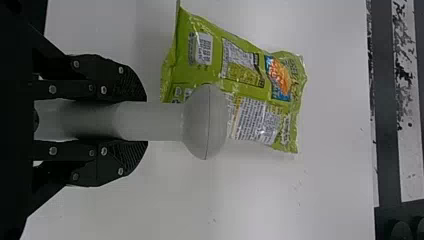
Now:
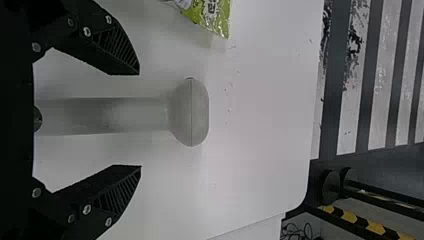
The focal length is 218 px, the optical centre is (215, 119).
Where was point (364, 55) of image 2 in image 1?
[417, 90]
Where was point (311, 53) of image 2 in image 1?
[363, 140]
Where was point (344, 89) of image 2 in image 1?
[399, 128]
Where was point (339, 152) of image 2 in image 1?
[404, 199]
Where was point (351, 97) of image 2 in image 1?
[409, 136]
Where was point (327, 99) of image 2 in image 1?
[380, 141]
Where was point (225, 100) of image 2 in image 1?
[296, 196]
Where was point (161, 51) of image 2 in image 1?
[251, 170]
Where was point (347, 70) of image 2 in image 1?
[399, 108]
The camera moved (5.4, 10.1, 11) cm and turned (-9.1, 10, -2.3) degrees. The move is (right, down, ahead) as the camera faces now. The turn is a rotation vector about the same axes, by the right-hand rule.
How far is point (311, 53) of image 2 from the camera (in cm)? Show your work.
Match in image 1: (363, 140)
Lens distortion: small
With the camera's turn undone = (363, 140) rotated by (9.1, -10, 2.3) degrees = (312, 110)
Parallax in y = 110 − 53 = 57 px
Pixels from centre = 110 − 119 = -9 px
Depth = (focal length × move down − pixels from centre × move ahead) / parallax = (218 × 10.1 − (-9) × 11) / 57 = (2201.8 − (-99)) / 57 = 2300.8 / 57 = 40.4 cm
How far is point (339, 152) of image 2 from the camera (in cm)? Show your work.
Match in image 1: (404, 199)
Lens distortion: small
With the camera's turn undone = (404, 199) rotated by (9.1, -10, 2.3) degrees = (337, 160)
Parallax in y = 160 − 152 = 8 px, too small to triangulate
Depth ≈ 210.2 cm
